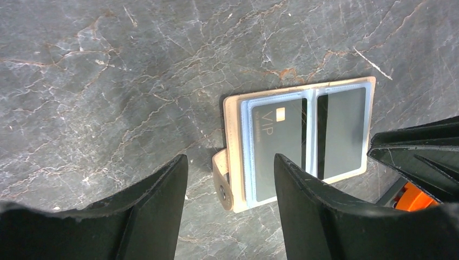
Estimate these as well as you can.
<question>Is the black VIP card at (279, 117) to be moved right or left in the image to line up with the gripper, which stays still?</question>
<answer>left</answer>
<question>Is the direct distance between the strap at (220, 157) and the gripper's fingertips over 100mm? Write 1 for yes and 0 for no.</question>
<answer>0</answer>
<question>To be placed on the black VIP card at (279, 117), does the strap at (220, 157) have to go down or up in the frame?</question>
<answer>up</answer>
